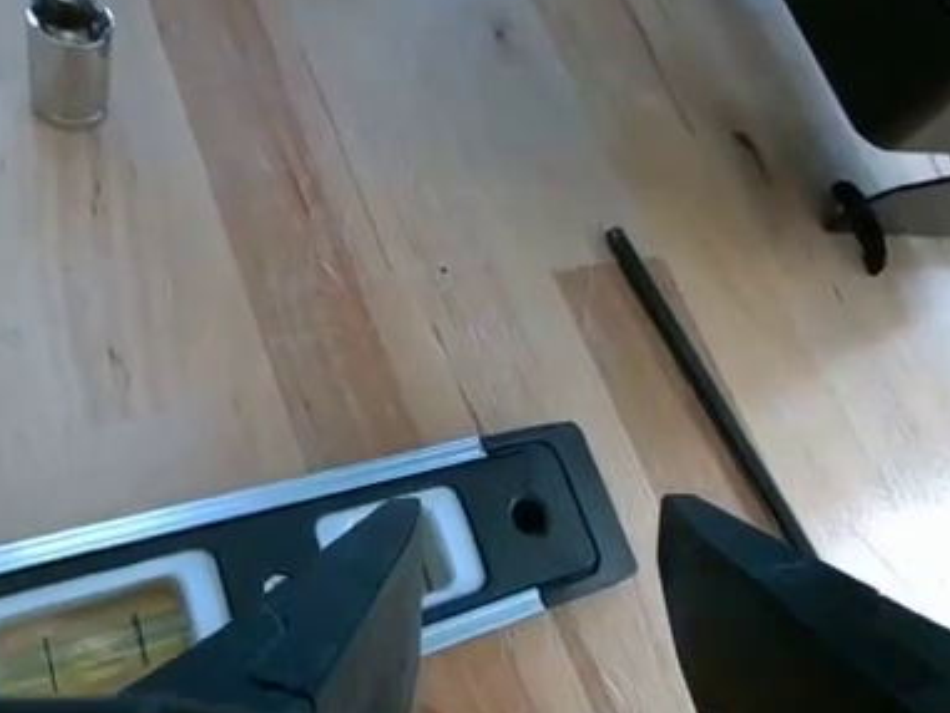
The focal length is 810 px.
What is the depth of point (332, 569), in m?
0.082
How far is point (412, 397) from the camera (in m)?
0.195
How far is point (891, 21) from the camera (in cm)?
21.9
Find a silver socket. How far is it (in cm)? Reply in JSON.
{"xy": [66, 16], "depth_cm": 17.2}
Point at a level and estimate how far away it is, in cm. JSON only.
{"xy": [38, 617], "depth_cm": 13.2}
